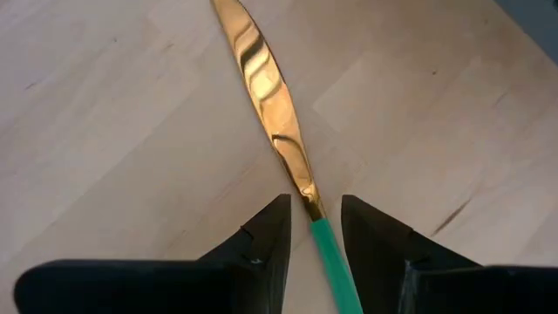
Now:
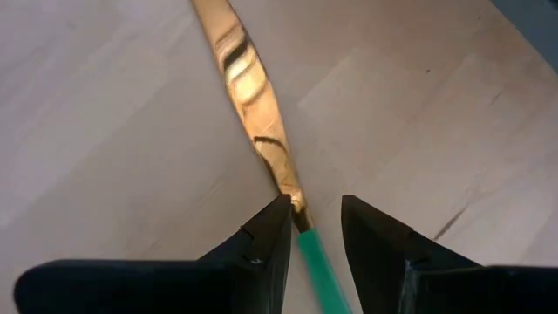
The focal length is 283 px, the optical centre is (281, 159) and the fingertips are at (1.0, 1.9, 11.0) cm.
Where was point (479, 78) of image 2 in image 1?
[484, 80]
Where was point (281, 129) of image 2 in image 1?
[295, 127]
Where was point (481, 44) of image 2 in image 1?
[487, 46]
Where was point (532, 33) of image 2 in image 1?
[537, 35]
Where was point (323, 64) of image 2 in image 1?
[336, 67]
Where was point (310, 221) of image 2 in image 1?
[322, 211]
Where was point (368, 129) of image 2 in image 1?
[377, 127]
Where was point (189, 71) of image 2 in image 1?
[214, 77]
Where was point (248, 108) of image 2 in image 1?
[266, 108]
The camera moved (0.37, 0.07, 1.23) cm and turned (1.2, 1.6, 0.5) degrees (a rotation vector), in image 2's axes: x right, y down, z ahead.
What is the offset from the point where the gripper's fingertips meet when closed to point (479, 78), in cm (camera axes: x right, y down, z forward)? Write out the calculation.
Match in image 1: (484, 80)
Lens distortion: small
With the camera's turn undone = (484, 80) rotated by (-1.2, -1.6, -0.5) degrees = (471, 86)
Parallax in x = 471 - 479 = -8 px, too small to triangulate
Depth by eye ≈ 15.3 cm
Right of the camera ≈ 10.9 cm
Down from the camera ≈ -4.4 cm
Offset = (right, down, depth) - fingertips = (10.9, -4.4, 15.3) - (1.0, 1.9, 11.0) = (9.9, -6.3, 4.3) cm
Is that point where the fingertips would close? no
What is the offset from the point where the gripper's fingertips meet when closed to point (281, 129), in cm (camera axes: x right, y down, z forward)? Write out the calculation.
Match in image 1: (295, 127)
Lens distortion: small
With the camera's turn undone = (295, 127) rotated by (-1.2, -1.6, -0.5) degrees = (287, 133)
Parallax in x = 287 - 281 = 6 px, too small to triangulate
Depth by eye ≈ 13.0 cm
Right of the camera = (x - centre x) * depth / focal length = (281 - 281) * 13.0 / 283 = 0.0 cm
Down from the camera = (y - centre y) * depth / focal length = (129 - 159) * 13.0 / 283 = -1.4 cm
Offset = (right, down, depth) - fingertips = (0.0, -1.4, 13.0) - (1.0, 1.9, 11.0) = (-1.0, -3.3, 2.0) cm
Is that point where the fingertips would close? no
